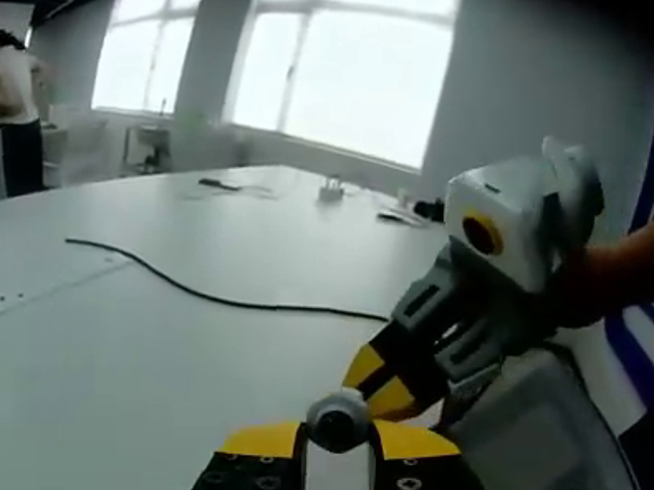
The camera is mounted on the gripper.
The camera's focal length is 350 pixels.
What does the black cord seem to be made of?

It seems to be made of flexible rubber or plastic.

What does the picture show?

A black and yellow gripper is over a white table with a dark cord on it, while a second hand-held gripper is at the right.

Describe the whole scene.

A large pale table fills much of a room with bright windows, and a long dark cord lies across it. Black and yellow gripper jaws are at the bottom, with another gripper and part of someone's arm at the right. A person stands in the background at the far left.

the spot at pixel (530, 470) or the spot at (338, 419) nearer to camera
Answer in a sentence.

That would be the spot at (338, 419).

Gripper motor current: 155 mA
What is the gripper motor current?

155 mA

